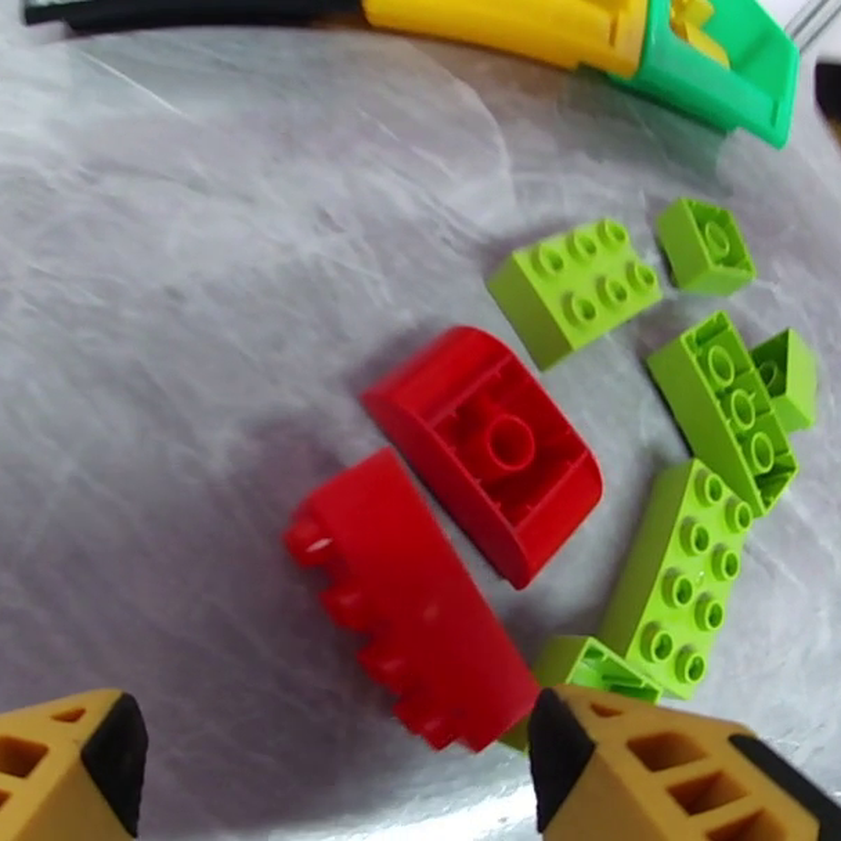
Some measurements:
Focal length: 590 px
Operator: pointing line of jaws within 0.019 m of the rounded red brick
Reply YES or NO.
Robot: NO
